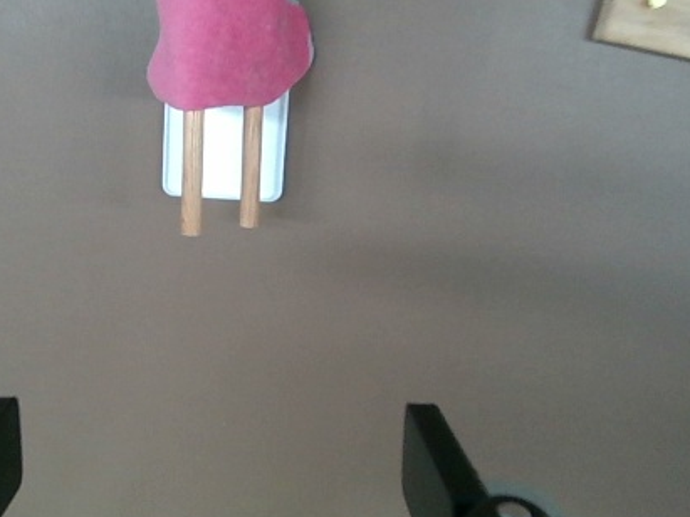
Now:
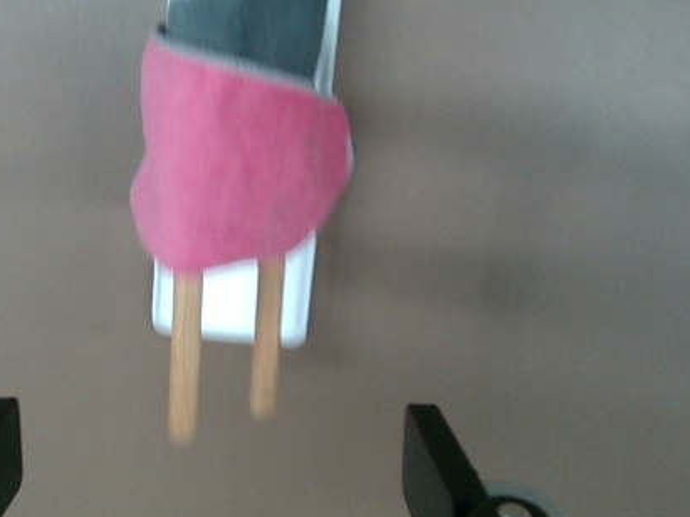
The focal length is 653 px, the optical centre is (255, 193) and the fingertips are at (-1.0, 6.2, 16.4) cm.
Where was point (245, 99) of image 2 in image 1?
out of view
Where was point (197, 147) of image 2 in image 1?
[198, 14]
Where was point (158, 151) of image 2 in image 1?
[170, 21]
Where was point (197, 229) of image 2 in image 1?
[199, 75]
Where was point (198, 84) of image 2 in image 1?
out of view
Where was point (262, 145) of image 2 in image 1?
[244, 16]
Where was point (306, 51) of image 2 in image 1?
out of view
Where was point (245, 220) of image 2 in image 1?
[233, 71]
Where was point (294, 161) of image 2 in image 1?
[267, 30]
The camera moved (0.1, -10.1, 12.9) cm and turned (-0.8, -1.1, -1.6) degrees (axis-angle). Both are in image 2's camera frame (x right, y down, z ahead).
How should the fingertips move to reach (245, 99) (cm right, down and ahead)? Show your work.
In image 1: out of view, so can't triangulate
Depth ≈ 28.7 cm
Right of the camera = (x − centre x) × depth ÷ focal length = (245 − 255) × 28.7 ÷ 653 = -0.4 cm
Down from the camera = (y − centre y) × depth ÷ focal length = (99 − 193) × 28.7 ÷ 653 = -4.1 cm
From the fingertips = (right, down, depth) − fingertips = (-0.4, -4.1, 28.7) − (-1.0, 6.2, 16.4) = (0.6, -10.3, 12.3) cm
If I closed now, would that point be between the fingertips? no
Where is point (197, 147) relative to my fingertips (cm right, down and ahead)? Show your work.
In image 1: (198, 14)
Lens distortion: small
With the camera's turn undone = (198, 14) rotated by (0.8, 1.1, 1.6) degrees = (216, 3)
Parallax in y = 3 − 147 = -144 px
Pixels from centre = 3 − 193 = -190 px
Depth = (focal length × move down − pixels from centre × move ahead) ÷ parallax = (653 × (-10.1) − (-190) × 12.9) ÷ (-144) = (-6595.3 − (-2451)) ÷ (-144) = -4144.3 ÷ (-144) = 28.8 cm
Right of the camera = (x − centre x) × depth ÷ focal length = (197 − 255) × 28.8 ÷ 653 = -2.6 cm
Down from the camera = (y − centre y) × depth ÷ focal length = (147 − 193) × 28.8 ÷ 653 = -2.0 cm
From the fingertips = (right, down, depth) − fingertips = (-2.6, -2.0, 28.8) − (-1.0, 6.2, 16.4) = (-1.6, -8.2, 12.4) cm
If I closed now, would that point be between the fingertips? no
